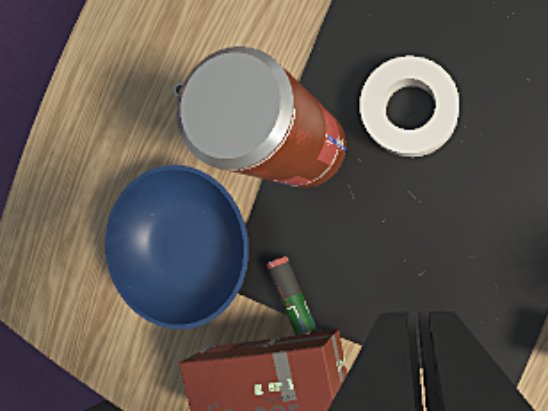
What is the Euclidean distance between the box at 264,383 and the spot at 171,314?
~3.3 inches

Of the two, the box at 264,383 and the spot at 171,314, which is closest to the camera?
the box at 264,383

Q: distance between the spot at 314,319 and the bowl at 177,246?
~4.2 inches

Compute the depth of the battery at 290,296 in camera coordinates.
~13.2 inches

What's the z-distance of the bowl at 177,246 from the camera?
~14.6 inches

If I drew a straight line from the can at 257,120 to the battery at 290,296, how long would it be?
~5.9 inches

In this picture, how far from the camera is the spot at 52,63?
~55.4 inches

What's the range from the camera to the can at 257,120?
~8.6 inches

